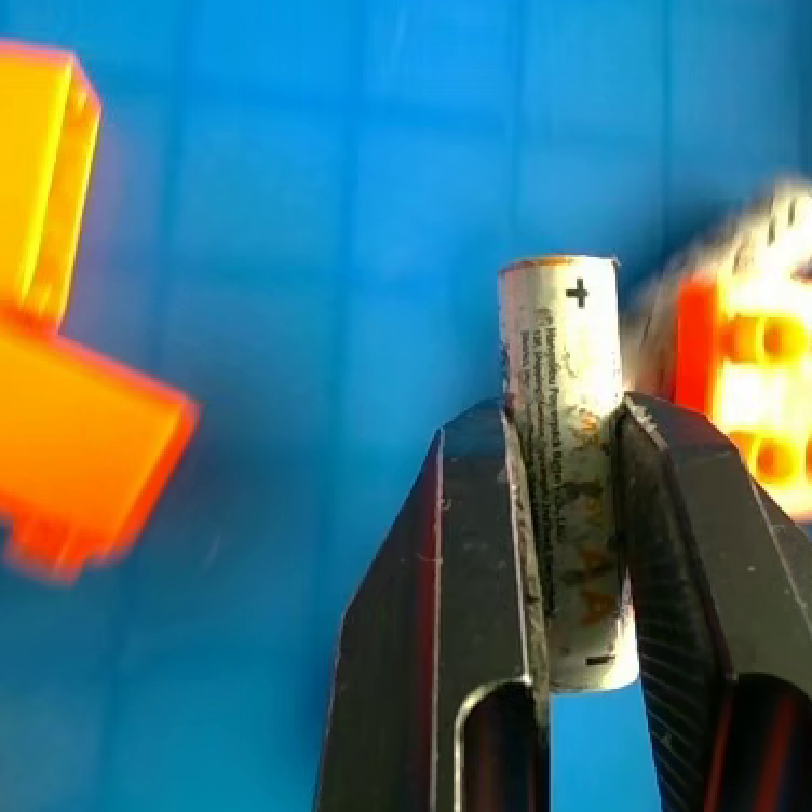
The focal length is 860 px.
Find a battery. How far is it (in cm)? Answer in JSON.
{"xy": [562, 342], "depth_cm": 9.4}
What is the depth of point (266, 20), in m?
0.14
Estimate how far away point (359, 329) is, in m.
0.14
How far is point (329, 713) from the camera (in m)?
0.06
